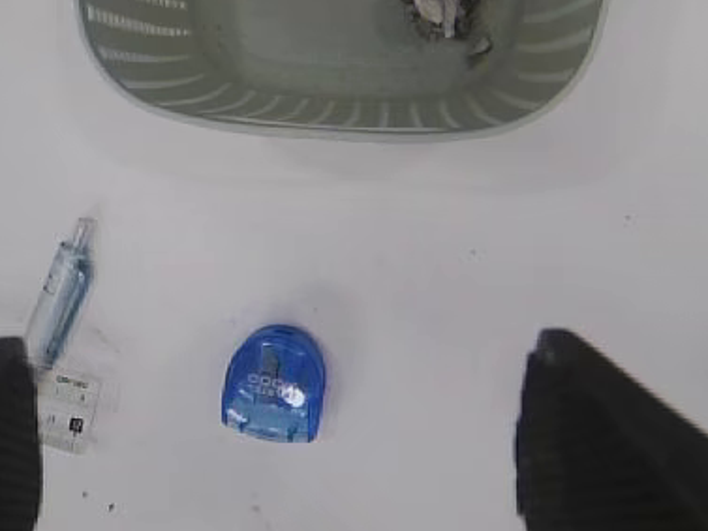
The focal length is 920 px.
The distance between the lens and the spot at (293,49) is 13.4 inches.
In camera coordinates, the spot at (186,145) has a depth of 13.8 inches.
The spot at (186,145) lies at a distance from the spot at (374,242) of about 3.2 inches.
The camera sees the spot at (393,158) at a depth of 13.6 inches.
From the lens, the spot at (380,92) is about 13.3 inches away.
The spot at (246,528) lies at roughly 14.3 inches from the camera.
